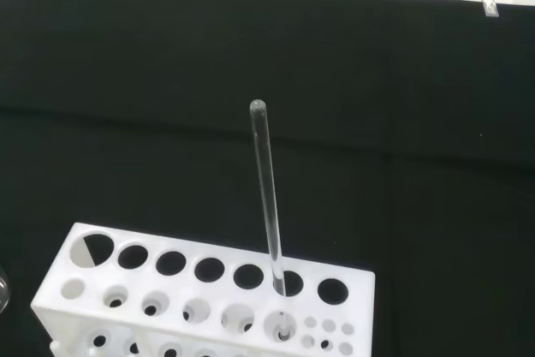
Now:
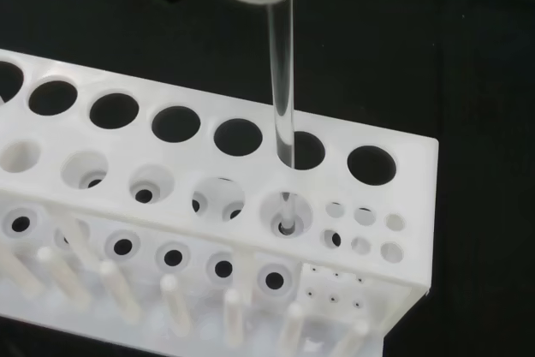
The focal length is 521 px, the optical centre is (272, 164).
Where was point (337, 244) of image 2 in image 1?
[312, 345]
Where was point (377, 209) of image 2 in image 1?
[336, 320]
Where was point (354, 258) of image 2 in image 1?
[323, 354]
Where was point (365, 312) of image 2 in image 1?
out of view
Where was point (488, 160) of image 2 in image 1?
[427, 278]
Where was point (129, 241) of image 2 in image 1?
[174, 350]
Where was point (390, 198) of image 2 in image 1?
[344, 313]
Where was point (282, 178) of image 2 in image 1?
[276, 302]
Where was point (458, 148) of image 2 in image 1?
[406, 270]
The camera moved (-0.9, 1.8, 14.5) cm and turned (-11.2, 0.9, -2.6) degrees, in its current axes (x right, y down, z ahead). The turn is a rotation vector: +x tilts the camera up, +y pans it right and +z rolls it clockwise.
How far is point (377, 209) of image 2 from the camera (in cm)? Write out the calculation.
In image 1: (336, 320)
Lens distortion: small
With the camera's turn undone = (336, 320) rotated by (11.2, -0.9, 2.6) degrees = (321, 216)
Parallax in x = 321 - 377 = -56 px
Pixels from centre = 321 - 272 = 49 px
Depth = (focal length · move right - pixels from centre · move ahead) / parallax = (521 · (-0.9) - 49 · 14.5) / (-56) = (-468.9 - 710.5) / (-56) = -1179.4 / (-56) = 21.1 cm
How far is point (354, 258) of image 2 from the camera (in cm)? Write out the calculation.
In image 1: (323, 354)
Lens distortion: small
With the camera's turn undone = (323, 354) rotated by (11.2, -0.9, 2.6) degrees = (306, 247)
Parallax in x = 306 - 354 = -48 px
Pixels from centre = 306 - 272 = 34 px
Depth = (focal length · move right - pixels from centre · move ahead) / parallax = (521 · (-0.9) - 34 · 14.5) / (-48) = (-468.9 - 493) / (-48) = -961.9 / (-48) = 20.0 cm
